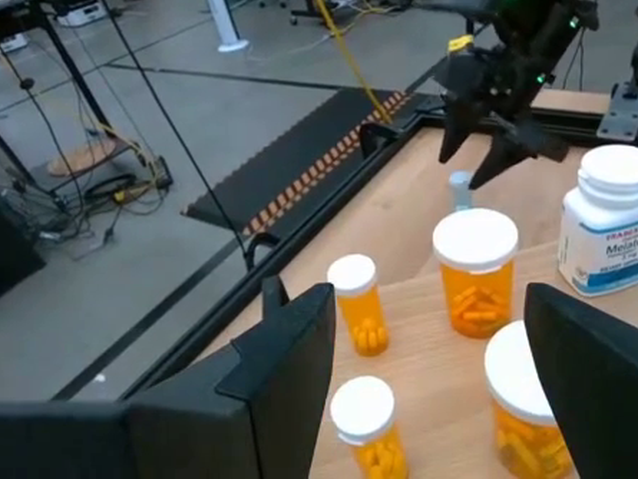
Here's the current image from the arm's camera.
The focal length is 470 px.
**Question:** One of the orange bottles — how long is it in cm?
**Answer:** The estimate for the length of one of the orange bottles is 7.8 cm.

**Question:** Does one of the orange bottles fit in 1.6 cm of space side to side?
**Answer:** No

